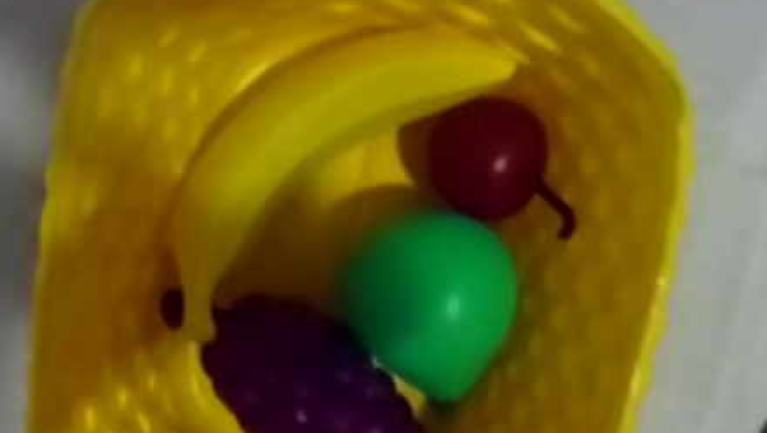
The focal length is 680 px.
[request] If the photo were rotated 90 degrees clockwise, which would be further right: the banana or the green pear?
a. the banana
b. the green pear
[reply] a
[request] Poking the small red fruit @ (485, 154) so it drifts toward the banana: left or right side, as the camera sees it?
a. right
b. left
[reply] a
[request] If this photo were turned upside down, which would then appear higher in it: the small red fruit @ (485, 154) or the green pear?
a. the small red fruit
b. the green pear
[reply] b
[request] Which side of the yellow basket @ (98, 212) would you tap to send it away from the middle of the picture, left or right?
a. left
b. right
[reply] b
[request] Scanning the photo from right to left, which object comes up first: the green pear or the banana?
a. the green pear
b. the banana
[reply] a
